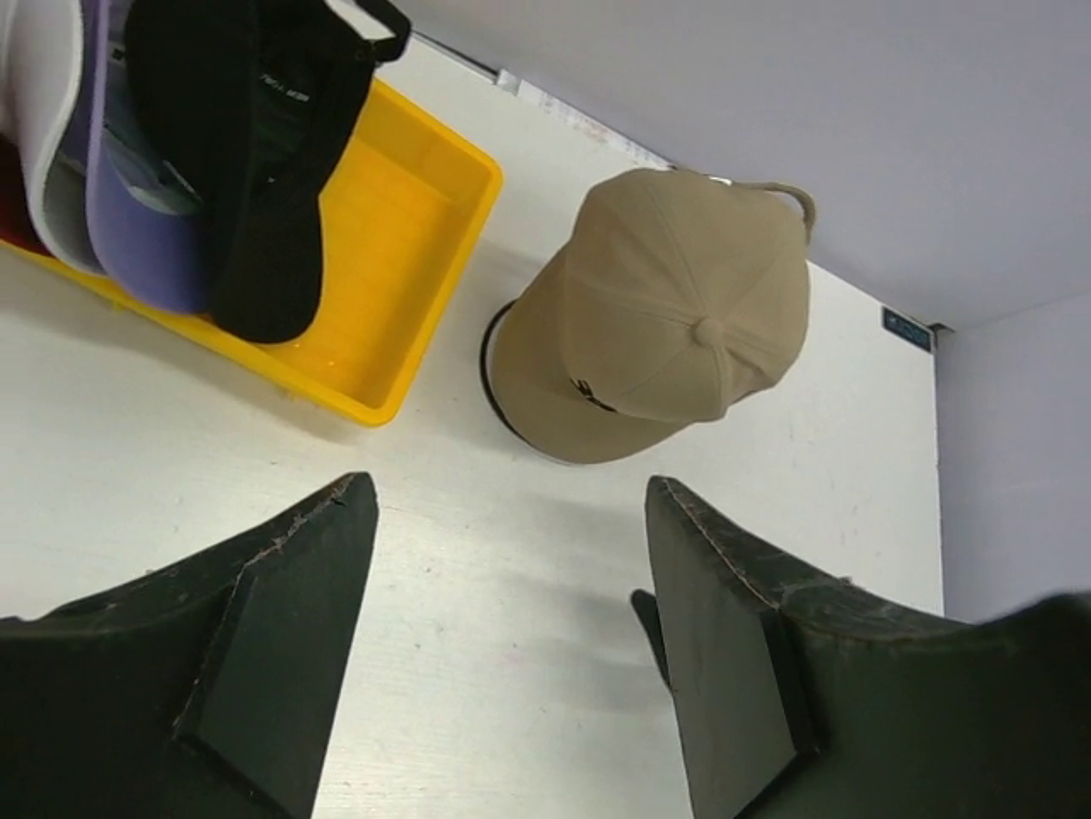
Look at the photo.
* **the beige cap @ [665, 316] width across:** 8.4 inches
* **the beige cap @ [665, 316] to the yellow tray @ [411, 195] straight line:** 11.0 inches
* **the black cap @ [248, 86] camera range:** 14.2 inches
